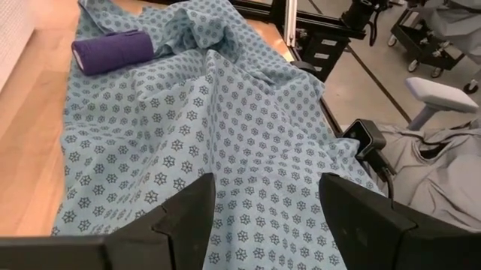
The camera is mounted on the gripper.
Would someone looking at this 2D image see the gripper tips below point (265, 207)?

no

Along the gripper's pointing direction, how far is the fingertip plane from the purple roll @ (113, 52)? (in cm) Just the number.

26.9

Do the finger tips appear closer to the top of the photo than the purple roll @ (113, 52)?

no

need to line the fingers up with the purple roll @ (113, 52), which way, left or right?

left

